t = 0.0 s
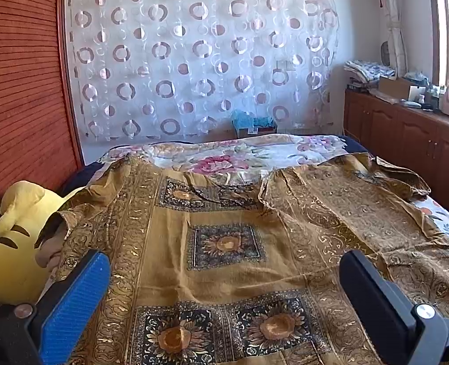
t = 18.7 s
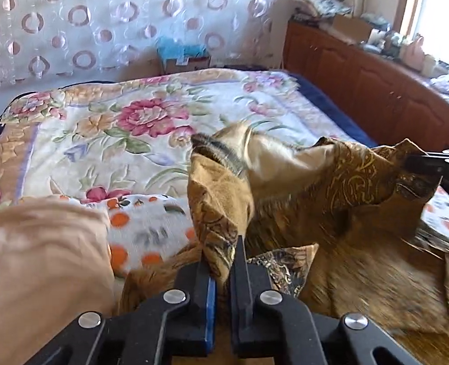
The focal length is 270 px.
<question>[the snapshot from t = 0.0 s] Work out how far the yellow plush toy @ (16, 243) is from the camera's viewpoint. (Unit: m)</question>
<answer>It's 0.49 m away.</answer>
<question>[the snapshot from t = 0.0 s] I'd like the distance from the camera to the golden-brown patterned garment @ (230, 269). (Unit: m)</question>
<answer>It's about 0.32 m away.</answer>
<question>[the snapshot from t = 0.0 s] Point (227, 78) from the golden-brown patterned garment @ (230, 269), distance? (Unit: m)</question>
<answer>Roughly 2.01 m in a straight line.</answer>
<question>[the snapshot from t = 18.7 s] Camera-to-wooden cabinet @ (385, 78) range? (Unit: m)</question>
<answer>That's 1.29 m.</answer>
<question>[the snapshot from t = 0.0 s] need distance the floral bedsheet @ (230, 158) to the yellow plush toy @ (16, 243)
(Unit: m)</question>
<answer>That's roughly 1.05 m.</answer>
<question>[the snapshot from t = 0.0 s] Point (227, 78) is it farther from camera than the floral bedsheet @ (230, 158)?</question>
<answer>yep</answer>
